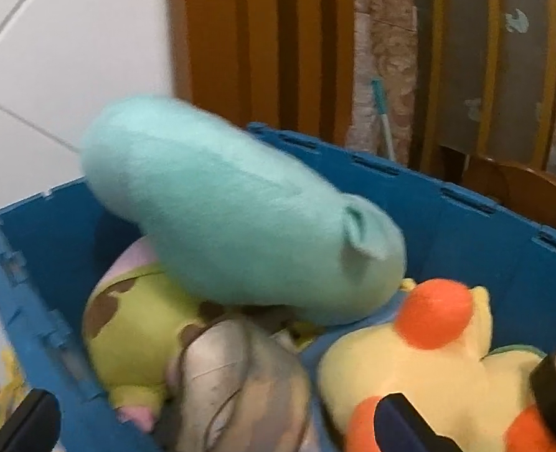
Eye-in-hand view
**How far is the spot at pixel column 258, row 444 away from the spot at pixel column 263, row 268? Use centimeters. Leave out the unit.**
9

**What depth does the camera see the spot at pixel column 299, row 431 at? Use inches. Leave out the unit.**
6

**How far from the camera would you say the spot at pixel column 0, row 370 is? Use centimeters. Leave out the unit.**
47

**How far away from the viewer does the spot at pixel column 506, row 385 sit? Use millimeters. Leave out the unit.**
164

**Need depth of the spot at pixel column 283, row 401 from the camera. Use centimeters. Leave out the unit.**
16

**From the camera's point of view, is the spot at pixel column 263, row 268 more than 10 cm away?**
yes

